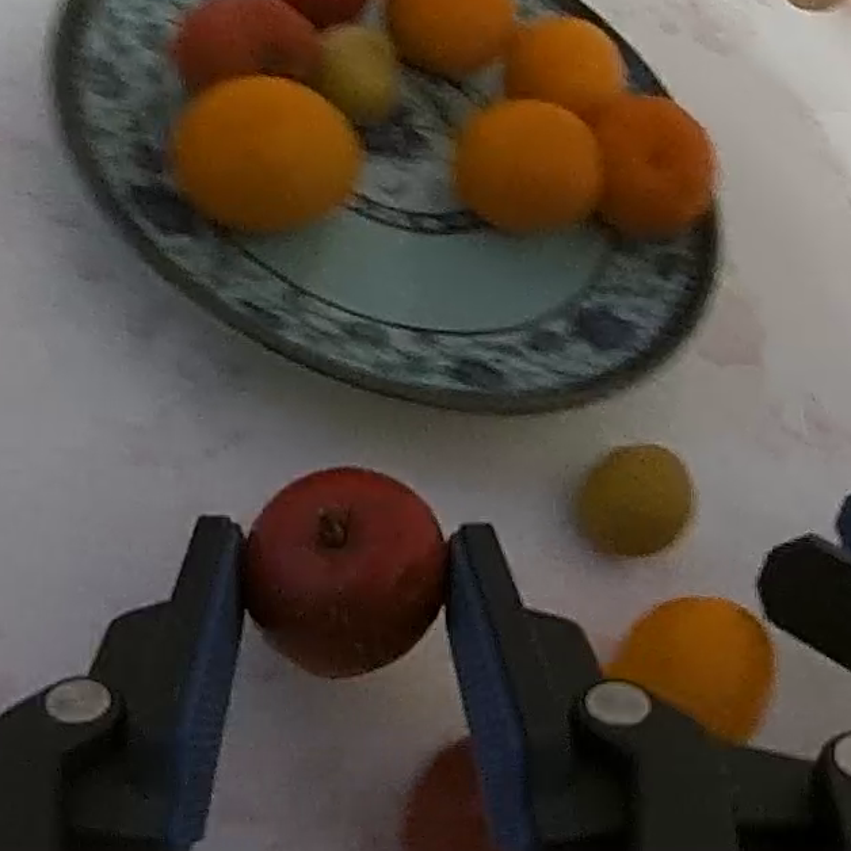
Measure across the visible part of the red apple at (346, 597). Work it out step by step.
Actual size ~ 3.1 cm
Opposite edges: (346, 466), (346, 678)
Apparent size = 678 - 466 = 212 px
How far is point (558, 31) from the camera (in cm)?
20.5
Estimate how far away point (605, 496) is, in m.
0.16
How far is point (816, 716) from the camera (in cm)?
15.8
